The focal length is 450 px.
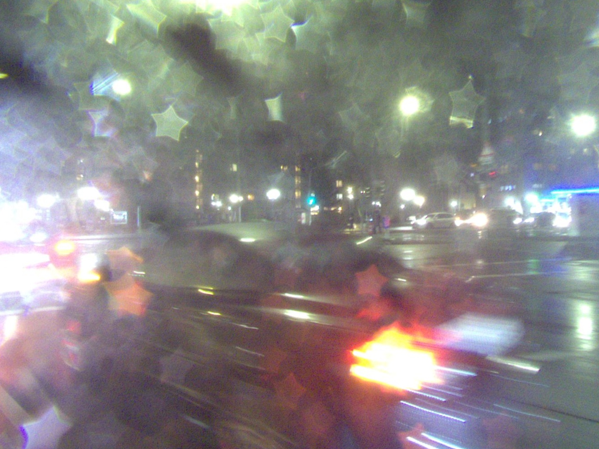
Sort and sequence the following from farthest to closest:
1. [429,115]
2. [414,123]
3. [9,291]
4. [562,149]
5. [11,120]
[562,149] → [414,123] → [429,115] → [11,120] → [9,291]

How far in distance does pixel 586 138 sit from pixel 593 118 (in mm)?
3562

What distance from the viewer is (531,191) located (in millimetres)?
70027

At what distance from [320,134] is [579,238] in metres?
58.2

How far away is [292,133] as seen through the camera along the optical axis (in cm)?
7821

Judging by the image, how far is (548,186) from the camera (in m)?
71.8

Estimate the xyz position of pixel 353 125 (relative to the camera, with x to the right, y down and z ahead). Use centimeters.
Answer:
(907, -1603, 7427)

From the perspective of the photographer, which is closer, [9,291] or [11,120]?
[9,291]

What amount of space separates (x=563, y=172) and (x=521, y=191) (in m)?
9.47

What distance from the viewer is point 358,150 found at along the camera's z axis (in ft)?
244

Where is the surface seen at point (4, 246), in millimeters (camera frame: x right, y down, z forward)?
(-4795, 346, 7553)

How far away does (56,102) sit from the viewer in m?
45.1

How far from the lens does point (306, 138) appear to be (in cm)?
7735

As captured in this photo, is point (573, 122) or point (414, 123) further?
point (573, 122)

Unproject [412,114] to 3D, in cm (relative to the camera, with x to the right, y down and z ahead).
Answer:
(1429, -1339, 5563)

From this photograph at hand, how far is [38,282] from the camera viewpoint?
7.84 m

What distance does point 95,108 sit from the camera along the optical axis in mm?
52518

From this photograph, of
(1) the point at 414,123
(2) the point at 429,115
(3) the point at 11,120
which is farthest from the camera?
(1) the point at 414,123

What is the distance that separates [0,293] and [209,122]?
236 feet

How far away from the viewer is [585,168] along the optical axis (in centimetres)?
7499

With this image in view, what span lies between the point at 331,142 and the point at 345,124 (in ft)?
13.5

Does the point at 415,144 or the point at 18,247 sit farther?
the point at 415,144

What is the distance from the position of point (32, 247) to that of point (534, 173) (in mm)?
75820
